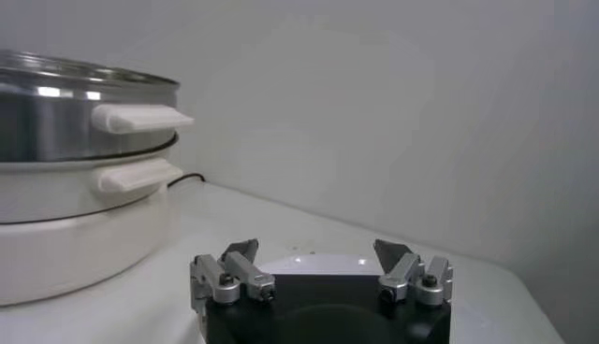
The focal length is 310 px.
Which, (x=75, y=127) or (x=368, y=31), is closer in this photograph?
(x=75, y=127)

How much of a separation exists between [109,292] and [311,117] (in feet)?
1.38

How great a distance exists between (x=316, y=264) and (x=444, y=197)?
284 mm

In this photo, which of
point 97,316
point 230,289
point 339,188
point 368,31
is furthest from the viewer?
point 339,188

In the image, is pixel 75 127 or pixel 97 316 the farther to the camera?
pixel 97 316

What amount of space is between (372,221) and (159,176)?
0.41 m

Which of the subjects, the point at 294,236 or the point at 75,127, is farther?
the point at 294,236

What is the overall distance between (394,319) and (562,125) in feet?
1.70

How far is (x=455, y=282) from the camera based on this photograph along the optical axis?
476mm

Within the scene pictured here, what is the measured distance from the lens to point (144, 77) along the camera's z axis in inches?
17.97

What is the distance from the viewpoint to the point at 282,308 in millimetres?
138

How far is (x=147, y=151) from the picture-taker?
1.092 ft

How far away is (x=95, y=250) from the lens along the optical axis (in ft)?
1.03

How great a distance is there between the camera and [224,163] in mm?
675

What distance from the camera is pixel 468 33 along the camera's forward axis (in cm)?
48.3

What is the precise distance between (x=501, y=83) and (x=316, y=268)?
41.0 centimetres

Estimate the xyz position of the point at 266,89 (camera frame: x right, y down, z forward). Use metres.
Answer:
(-0.073, -0.167, 0.609)

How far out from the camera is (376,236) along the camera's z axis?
1.907 feet

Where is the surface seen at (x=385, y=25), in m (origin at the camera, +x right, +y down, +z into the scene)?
(0.140, -0.251, 0.518)

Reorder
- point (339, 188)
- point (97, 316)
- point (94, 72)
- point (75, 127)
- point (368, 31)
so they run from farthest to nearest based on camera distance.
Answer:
point (339, 188) > point (368, 31) > point (94, 72) > point (97, 316) > point (75, 127)

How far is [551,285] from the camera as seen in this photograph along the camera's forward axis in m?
0.53

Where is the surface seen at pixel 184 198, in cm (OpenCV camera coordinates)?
(-23.1, 4.9, 59.7)

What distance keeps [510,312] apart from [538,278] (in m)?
0.17
